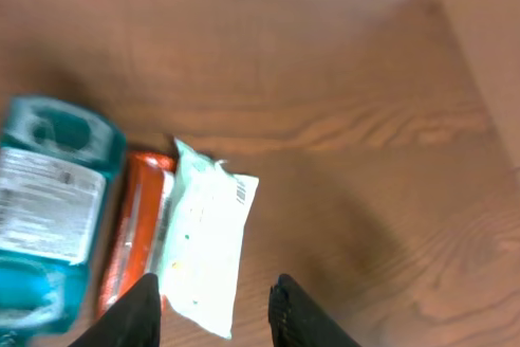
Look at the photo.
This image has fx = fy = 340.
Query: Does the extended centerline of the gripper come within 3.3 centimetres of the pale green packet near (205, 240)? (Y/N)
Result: N
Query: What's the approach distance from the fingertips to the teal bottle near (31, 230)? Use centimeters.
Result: Approx. 7.5 centimetres
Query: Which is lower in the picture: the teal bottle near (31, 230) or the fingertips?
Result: The fingertips
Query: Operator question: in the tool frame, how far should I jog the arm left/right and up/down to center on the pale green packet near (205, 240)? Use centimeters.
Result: 0.4 centimetres left / 7.0 centimetres down
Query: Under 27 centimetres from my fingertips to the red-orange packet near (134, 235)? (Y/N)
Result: Y
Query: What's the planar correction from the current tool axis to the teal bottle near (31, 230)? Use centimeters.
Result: 9.3 centimetres left / 3.3 centimetres down
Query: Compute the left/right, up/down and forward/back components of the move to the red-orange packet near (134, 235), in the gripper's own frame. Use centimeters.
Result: 4.8 centimetres left / 5.8 centimetres down / 10.5 centimetres forward
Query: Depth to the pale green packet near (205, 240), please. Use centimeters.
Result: Approx. 23.0 centimetres
